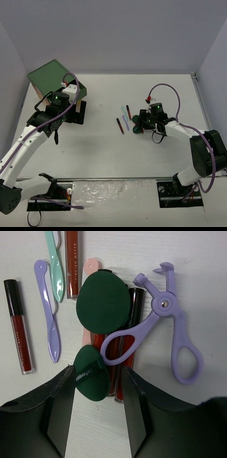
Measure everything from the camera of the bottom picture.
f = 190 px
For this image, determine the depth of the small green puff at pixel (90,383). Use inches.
6

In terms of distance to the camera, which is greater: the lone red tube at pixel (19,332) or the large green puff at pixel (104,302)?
lone red tube

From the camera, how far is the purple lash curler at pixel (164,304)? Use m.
0.14

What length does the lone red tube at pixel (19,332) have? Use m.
0.10

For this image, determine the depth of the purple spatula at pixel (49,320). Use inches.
8

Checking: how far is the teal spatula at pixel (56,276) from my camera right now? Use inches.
7

